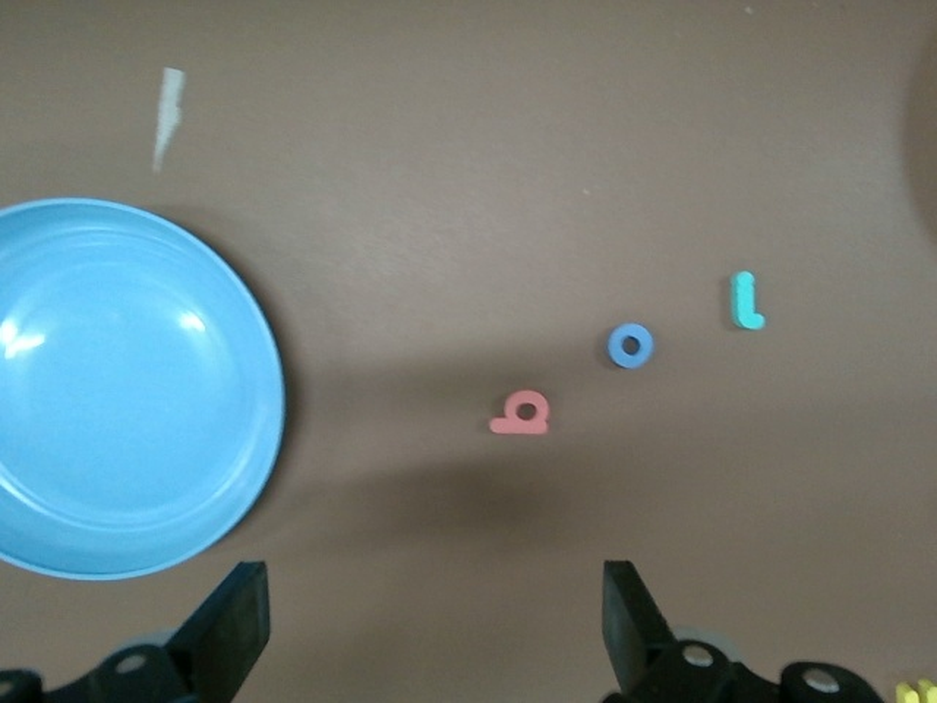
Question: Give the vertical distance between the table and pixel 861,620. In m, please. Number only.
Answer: 0.000

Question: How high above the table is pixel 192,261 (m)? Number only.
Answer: 0.016

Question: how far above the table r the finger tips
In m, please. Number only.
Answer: 0.162

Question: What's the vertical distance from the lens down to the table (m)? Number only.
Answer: 0.320

